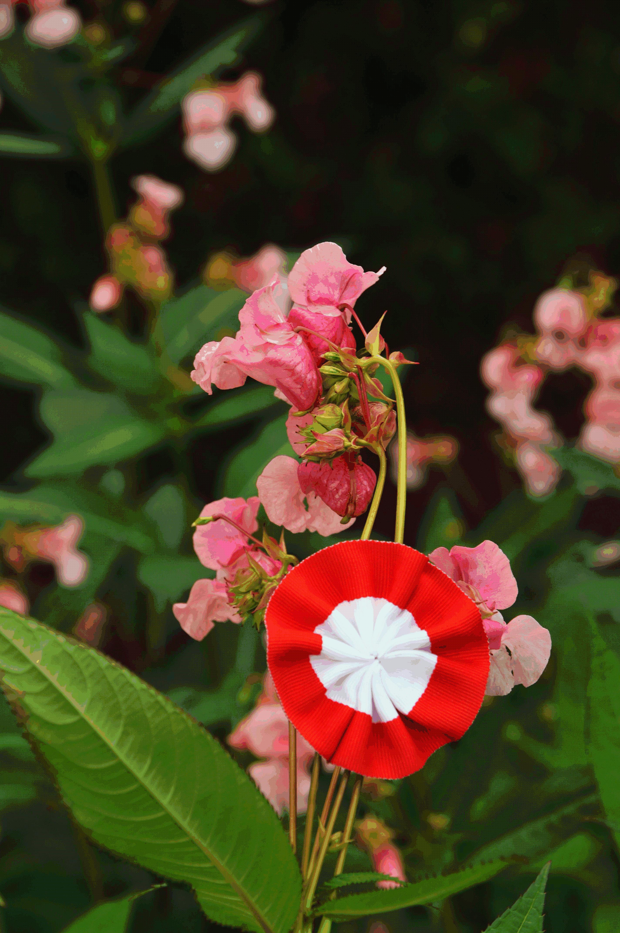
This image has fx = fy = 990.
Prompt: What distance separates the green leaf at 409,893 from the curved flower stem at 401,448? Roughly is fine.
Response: ~11 cm

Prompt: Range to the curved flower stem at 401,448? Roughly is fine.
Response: ~25 cm

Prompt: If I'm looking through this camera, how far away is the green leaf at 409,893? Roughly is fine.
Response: ~25 cm

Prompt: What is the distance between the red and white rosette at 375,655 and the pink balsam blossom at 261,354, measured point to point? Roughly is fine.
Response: ~8 cm

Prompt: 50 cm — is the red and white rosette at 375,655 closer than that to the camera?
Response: Yes

